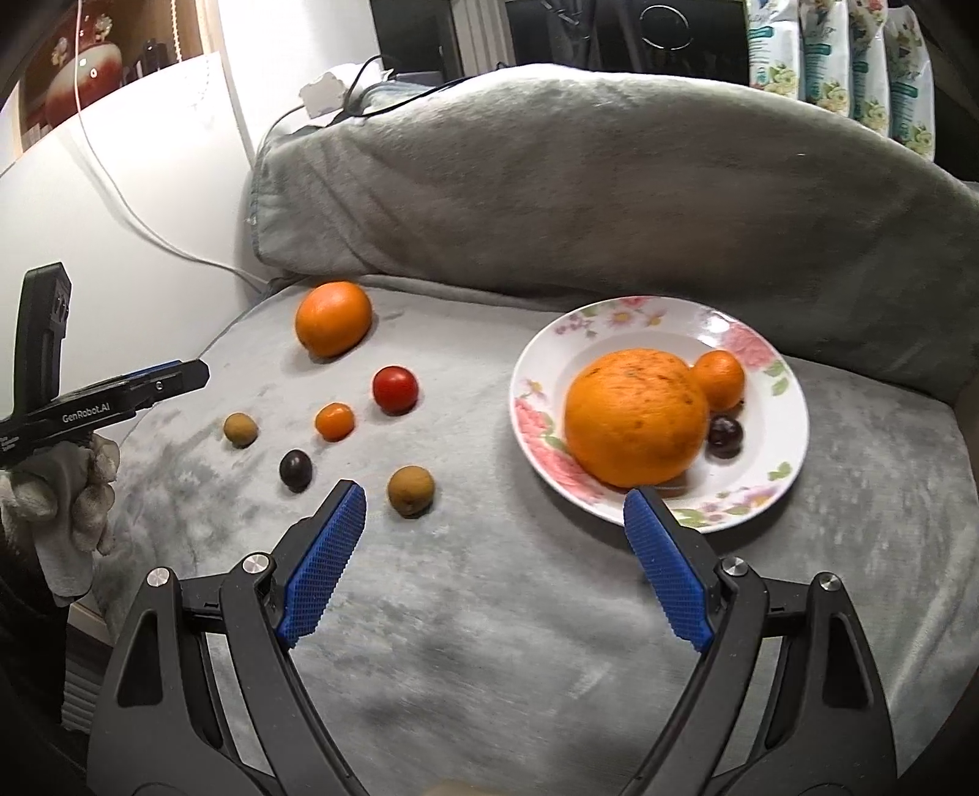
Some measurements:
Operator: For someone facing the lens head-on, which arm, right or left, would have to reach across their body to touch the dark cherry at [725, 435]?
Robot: right
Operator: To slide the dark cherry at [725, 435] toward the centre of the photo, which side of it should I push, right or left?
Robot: right
